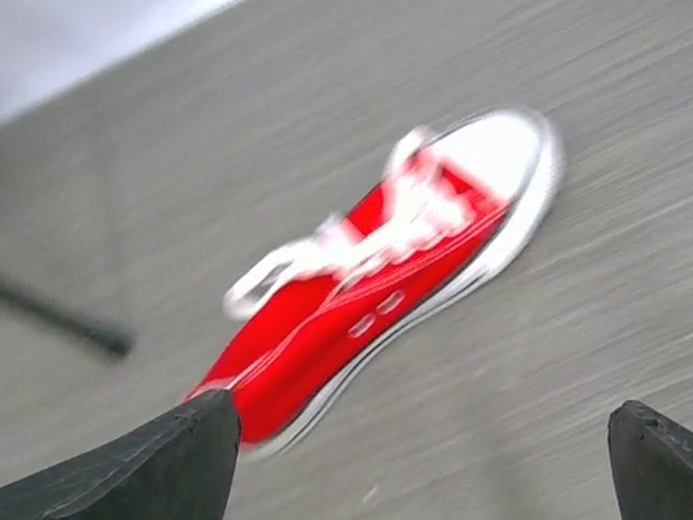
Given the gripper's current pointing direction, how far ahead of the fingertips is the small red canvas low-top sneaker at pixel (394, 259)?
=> 17.5 cm in the pointing direction.
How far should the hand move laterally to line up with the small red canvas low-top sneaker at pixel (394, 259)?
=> Maybe 1.8 cm to the left.
